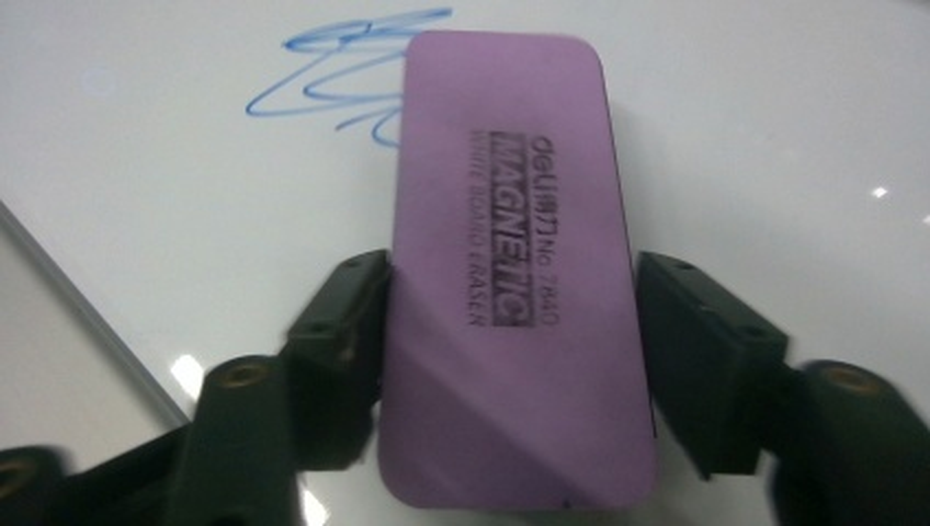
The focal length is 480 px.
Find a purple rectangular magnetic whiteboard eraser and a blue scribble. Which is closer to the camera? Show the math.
Purple rectangular magnetic whiteboard eraser: at (518, 432), depth ≈ 8.2 cm
Blue scribble: at (356, 47), depth ≈ 17.2 cm
Comparison: 8.2 < 17.2
Answer: purple rectangular magnetic whiteboard eraser
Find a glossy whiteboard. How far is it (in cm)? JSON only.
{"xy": [198, 123], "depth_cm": 16.8}
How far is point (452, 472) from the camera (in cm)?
8.0
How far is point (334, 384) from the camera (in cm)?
7.1
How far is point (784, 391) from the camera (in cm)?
6.6
